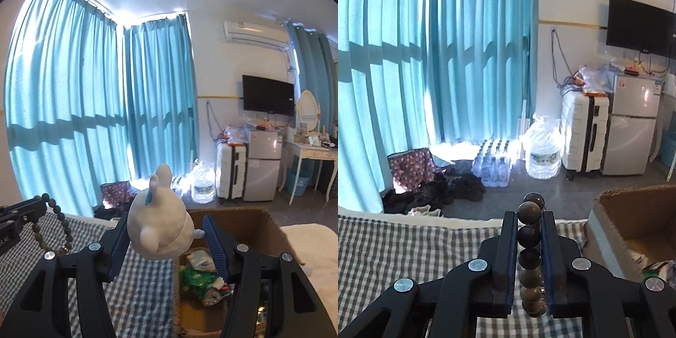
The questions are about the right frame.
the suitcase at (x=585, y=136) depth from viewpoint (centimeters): 164
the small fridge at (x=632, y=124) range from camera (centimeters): 158
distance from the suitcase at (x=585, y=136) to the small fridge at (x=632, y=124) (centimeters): 38
